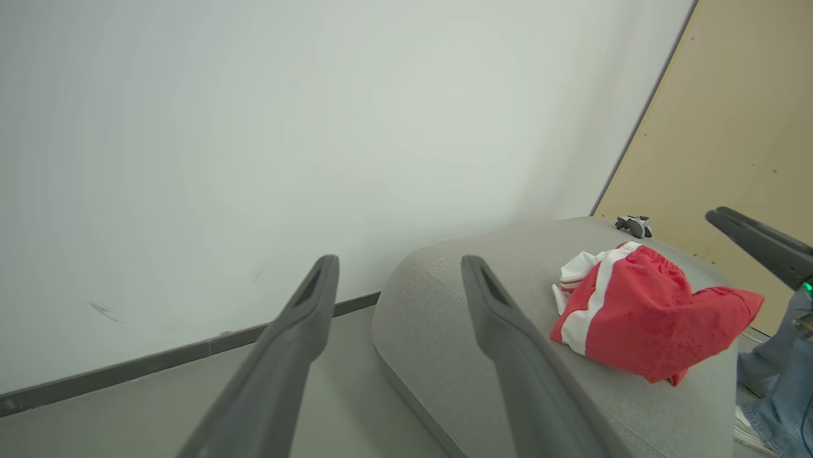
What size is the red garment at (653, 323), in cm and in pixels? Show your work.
True span ≈ 14.6 cm
Opposite edges: (633, 372), (678, 268)
Span in the image = √((678 − 633)² + (372 − 268)²) = 113 px
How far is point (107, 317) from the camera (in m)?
0.532
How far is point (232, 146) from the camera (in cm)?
54.8
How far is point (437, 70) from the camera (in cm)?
76.0
